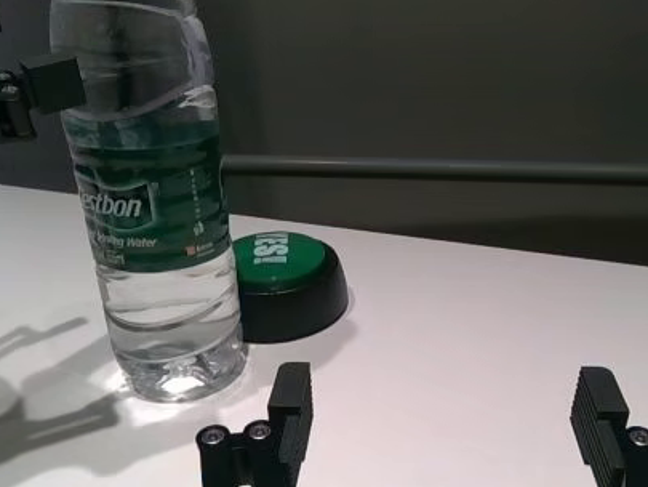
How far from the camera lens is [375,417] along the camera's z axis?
0.959ft

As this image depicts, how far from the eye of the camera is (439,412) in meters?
0.29

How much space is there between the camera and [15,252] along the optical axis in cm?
48.1

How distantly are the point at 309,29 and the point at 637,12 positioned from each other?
1.370 ft

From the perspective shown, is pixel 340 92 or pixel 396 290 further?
pixel 340 92

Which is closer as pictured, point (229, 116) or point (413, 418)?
point (413, 418)

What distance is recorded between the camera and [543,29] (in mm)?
796

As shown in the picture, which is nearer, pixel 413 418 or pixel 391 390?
pixel 413 418

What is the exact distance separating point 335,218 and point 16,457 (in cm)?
74.1

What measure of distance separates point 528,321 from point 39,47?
0.59m

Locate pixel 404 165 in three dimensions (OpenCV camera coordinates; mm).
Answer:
(92, -87, 720)

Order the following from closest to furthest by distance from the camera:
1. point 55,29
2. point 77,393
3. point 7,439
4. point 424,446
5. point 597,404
1. point 597,404
2. point 55,29
3. point 424,446
4. point 7,439
5. point 77,393

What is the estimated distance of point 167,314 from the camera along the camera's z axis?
29.5cm

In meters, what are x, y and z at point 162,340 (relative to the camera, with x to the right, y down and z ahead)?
(-0.074, 0.045, 0.298)

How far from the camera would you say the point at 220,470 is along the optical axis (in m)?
0.14

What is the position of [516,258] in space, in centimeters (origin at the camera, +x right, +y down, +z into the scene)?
(13.3, 1.0, 42.7)

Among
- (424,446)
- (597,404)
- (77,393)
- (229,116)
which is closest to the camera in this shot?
(597,404)

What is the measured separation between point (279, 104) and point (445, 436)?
0.72 meters

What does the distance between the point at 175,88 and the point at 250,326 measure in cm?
13.9

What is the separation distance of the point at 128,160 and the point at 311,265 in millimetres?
127

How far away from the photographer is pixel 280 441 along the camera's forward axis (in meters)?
0.14

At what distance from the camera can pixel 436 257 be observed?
437mm

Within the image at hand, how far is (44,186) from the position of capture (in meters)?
0.71
